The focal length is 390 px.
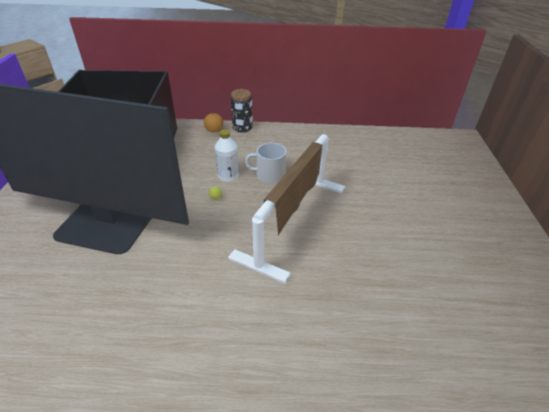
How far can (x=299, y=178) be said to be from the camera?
96.8 centimetres

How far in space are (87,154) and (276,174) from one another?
20.88 inches

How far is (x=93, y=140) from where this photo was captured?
0.855 metres

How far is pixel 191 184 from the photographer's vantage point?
1.199 meters

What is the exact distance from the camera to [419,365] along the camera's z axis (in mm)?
778

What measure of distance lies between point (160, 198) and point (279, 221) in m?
0.288

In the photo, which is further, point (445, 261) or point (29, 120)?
point (445, 261)

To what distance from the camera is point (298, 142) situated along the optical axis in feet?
4.573

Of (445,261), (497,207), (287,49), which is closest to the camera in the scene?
(445,261)

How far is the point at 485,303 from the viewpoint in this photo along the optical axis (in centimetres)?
89.0

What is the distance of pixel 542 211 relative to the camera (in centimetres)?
108.2

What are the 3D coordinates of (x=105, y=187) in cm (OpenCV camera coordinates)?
(-41.5, -4.5, 94.8)

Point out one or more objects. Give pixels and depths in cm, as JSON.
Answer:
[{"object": "monitor", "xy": [93, 163], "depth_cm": 90.3}, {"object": "mug", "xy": [269, 166], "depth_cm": 116.8}, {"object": "jar", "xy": [241, 110], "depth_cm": 136.9}, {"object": "bottle", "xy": [226, 157], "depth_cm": 115.5}]

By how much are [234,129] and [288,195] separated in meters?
0.589

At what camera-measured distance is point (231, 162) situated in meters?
1.172

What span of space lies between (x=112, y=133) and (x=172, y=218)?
24.7 centimetres

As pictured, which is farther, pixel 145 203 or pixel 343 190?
pixel 343 190

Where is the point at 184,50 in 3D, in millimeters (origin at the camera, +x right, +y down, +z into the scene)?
(-364, -632, 1569)
